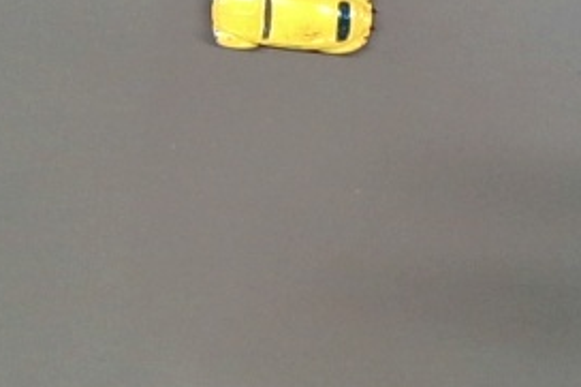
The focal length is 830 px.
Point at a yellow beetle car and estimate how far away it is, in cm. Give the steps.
Location: (257, 13)
Opposite edges: (211, 10), (371, 18)
Size in pixels = sqrt((371 - 211)^2 + (18 - 10)^2) = 160 px
True size: about 10.4 cm
Depth = focal length * true size / size in pixels = 830 * 10.4 / 160 = 54.0 cm
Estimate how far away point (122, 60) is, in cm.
56.8
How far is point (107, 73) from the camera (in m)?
0.57
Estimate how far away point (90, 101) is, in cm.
57.4
